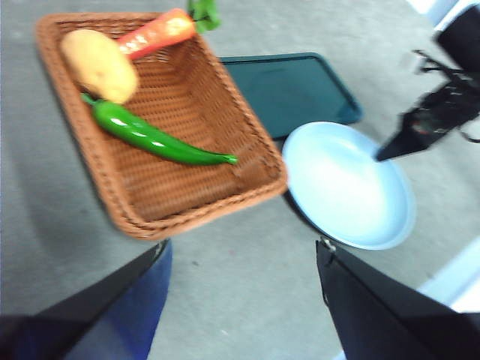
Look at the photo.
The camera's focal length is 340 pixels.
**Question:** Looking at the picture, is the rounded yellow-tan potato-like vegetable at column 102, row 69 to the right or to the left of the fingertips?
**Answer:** Left.

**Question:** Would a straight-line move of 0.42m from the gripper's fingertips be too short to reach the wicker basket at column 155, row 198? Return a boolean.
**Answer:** False

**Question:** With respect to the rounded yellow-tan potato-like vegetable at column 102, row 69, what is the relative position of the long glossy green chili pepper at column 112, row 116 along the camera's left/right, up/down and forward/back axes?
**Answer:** 0.011m to the right, then 0.049m down, then 0.000m back.

